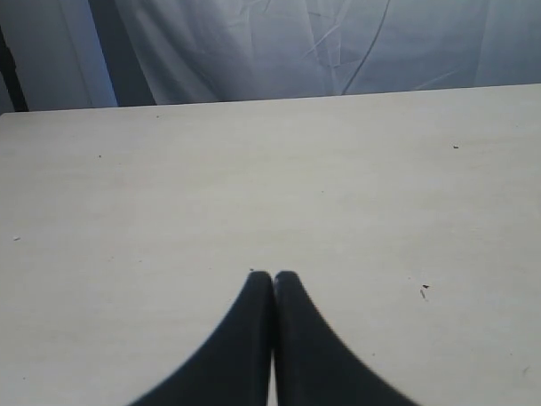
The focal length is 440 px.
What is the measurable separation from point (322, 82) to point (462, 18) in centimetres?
24.4

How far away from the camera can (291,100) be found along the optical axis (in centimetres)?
66.2

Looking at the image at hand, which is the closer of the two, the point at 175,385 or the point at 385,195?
the point at 175,385

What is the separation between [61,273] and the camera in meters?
0.383

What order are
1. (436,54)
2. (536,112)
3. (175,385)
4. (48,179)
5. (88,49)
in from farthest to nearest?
(88,49) → (436,54) → (536,112) → (48,179) → (175,385)

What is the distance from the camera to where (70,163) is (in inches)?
21.29

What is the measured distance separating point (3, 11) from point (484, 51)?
0.848 m

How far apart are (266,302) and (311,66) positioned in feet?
2.320

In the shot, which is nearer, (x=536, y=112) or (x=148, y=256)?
(x=148, y=256)

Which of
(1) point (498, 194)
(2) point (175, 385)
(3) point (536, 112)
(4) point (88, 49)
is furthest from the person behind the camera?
(4) point (88, 49)

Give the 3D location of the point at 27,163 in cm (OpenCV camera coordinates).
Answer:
(-30.2, -4.9, 54.5)

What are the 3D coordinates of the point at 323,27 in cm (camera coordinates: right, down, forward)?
(8.8, -29.1, 71.5)

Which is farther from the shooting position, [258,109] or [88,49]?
[88,49]

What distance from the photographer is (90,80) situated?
2.986ft

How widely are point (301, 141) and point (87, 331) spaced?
33.2 cm

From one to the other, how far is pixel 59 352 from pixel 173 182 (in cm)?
21.8

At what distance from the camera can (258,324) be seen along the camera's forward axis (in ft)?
0.288

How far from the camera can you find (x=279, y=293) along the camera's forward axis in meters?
0.101

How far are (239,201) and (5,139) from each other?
37.6 cm

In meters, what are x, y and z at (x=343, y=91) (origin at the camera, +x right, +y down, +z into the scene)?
(0.130, -0.198, 0.773)

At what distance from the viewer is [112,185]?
0.494 metres

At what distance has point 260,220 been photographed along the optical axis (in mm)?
425

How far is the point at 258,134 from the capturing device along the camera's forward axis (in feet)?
1.889
